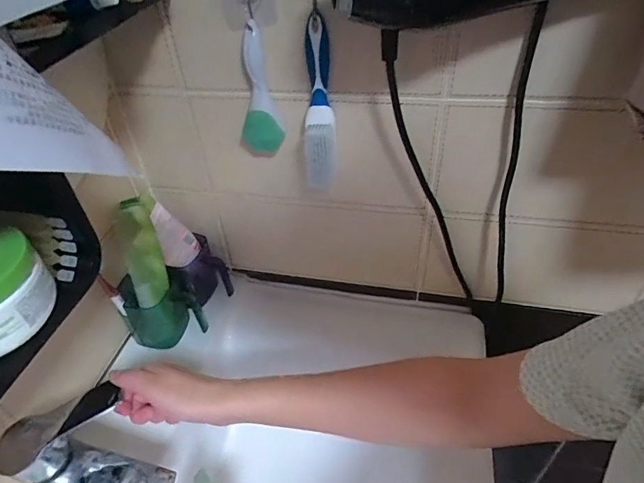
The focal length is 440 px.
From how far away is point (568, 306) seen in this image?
0.63 metres

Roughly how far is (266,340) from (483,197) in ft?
1.21

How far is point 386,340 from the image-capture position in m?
0.67

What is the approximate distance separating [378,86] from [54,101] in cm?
33.8

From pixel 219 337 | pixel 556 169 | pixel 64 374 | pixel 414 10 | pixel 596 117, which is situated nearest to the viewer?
pixel 414 10

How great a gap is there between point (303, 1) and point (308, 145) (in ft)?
0.47

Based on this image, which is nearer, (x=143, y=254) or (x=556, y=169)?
(x=556, y=169)

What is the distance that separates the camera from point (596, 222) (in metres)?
0.53

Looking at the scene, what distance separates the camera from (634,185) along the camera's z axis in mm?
488

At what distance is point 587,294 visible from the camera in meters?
0.60

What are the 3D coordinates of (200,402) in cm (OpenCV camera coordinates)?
(-10.4, 13.7, 37.4)

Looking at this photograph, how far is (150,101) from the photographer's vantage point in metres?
0.54

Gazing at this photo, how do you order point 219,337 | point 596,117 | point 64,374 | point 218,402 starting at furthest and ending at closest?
point 219,337
point 64,374
point 596,117
point 218,402

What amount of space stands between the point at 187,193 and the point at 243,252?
129 mm

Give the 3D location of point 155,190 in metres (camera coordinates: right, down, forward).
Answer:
(-0.248, -0.076, 0.644)

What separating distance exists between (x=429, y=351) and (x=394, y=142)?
1.055 feet

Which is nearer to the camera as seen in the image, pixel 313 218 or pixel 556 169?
pixel 556 169

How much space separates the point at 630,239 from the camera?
537mm

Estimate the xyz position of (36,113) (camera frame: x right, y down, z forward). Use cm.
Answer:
(-12.9, -5.8, 19.3)

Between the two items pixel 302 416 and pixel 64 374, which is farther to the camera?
pixel 64 374

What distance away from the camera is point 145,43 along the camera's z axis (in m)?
0.49

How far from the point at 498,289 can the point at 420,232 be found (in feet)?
0.47

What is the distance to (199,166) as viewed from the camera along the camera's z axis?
0.60 meters
